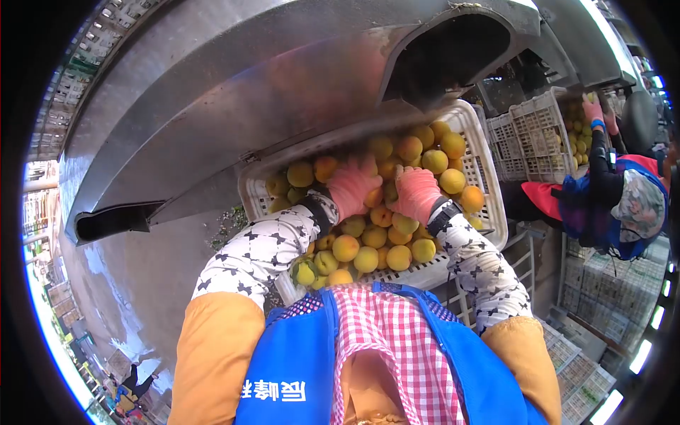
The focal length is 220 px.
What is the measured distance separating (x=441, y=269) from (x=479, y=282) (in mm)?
154

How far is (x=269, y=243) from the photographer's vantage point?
0.905ft

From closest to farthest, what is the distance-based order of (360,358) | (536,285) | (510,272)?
1. (360,358)
2. (510,272)
3. (536,285)

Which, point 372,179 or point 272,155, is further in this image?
point 372,179

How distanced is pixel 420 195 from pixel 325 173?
7.63 inches

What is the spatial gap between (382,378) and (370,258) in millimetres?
342

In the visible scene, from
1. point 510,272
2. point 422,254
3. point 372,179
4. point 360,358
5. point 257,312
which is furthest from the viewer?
point 422,254

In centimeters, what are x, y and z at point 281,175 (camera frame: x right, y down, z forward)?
(-17.1, -9.5, 47.7)

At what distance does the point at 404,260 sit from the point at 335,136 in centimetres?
30.7

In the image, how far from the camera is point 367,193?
43.9 centimetres

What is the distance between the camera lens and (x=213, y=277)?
0.20 meters

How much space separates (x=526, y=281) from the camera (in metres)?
1.40

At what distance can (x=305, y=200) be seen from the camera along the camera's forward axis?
363 millimetres

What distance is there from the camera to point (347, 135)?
0.40m

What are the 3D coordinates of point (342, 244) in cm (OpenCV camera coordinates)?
(-2.7, 6.2, 47.3)

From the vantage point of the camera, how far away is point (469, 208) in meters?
0.48

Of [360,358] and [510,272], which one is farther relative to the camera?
[510,272]

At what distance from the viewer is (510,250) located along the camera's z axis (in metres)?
1.35

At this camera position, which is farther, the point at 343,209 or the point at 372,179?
the point at 372,179

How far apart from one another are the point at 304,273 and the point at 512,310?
0.41 meters

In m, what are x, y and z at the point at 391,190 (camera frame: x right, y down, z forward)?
(0.079, -0.057, 0.478)

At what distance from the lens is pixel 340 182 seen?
40.4cm

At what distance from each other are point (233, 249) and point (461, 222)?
1.159ft
